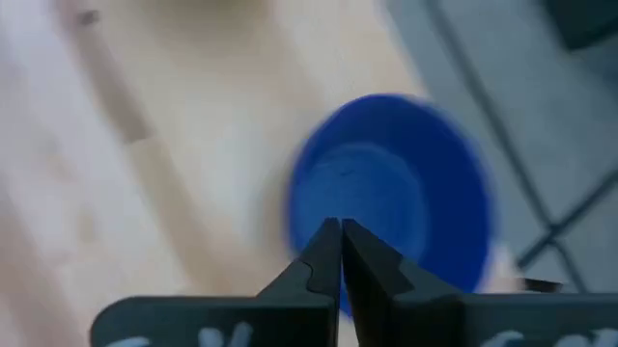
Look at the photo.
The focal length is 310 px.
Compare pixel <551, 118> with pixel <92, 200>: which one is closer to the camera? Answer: Pixel <92, 200> is closest.
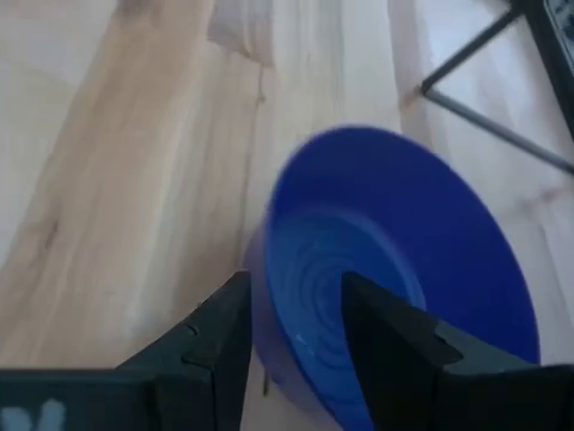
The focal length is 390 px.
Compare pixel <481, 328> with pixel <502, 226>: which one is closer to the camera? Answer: Pixel <481, 328> is closest.
